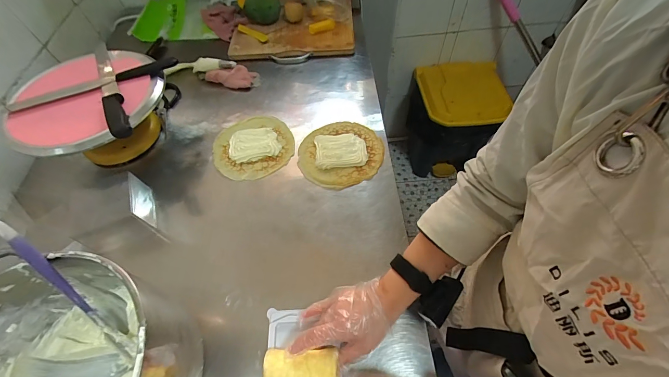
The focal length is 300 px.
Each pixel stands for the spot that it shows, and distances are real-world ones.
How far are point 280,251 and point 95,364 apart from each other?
11.80 inches

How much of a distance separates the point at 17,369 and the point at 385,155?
2.080 feet

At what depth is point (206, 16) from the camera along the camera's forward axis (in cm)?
85.2

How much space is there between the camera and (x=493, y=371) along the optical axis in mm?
375

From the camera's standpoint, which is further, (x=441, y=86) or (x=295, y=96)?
(x=441, y=86)

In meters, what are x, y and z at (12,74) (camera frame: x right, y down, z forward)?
(-0.695, -0.247, 0.637)

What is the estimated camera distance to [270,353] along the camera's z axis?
41.6cm

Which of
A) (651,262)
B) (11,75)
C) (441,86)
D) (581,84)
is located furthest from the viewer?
(441,86)

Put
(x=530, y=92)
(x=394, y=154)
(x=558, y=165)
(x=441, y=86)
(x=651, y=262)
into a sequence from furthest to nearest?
(x=394, y=154)
(x=441, y=86)
(x=530, y=92)
(x=558, y=165)
(x=651, y=262)

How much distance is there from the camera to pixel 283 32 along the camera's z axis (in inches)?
33.79

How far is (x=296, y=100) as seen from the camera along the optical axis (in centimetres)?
73.8

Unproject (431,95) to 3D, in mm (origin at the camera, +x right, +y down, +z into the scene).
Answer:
(376, -361, 1149)

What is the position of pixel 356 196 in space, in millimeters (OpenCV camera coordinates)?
(43, 16, 576)

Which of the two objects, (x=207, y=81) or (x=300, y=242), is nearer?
(x=300, y=242)

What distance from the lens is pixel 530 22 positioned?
44.95 inches

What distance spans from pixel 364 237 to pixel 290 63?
1.774ft

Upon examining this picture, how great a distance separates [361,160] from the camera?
61.2 cm

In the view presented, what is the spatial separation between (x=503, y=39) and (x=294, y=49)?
38.42 inches

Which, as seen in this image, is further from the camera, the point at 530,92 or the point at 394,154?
the point at 394,154

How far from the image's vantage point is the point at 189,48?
2.871ft

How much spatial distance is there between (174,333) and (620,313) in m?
0.438

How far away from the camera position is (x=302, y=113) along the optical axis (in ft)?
2.362

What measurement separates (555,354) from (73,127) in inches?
29.07
